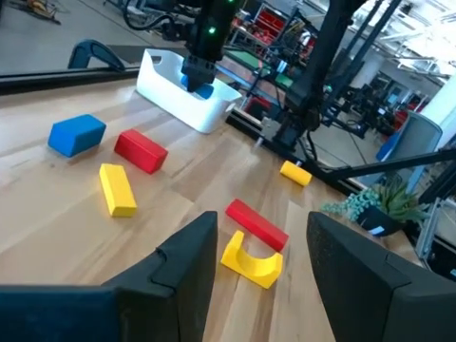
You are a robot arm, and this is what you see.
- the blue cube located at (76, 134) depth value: 34.6 centimetres
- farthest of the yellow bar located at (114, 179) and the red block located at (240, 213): the red block
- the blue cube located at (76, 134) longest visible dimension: 6.5 centimetres
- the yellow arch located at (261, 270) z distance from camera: 34.2 centimetres
